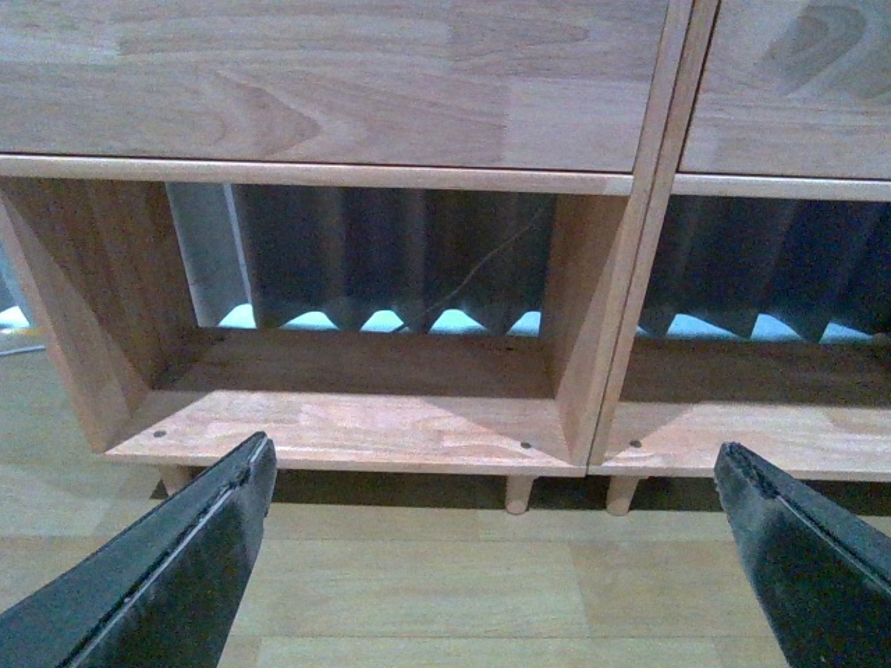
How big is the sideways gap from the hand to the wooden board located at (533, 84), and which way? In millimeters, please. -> Estimate: 61 mm to the right.
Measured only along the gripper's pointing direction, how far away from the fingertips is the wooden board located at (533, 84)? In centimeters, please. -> The wooden board located at (533, 84): 39.5 cm.
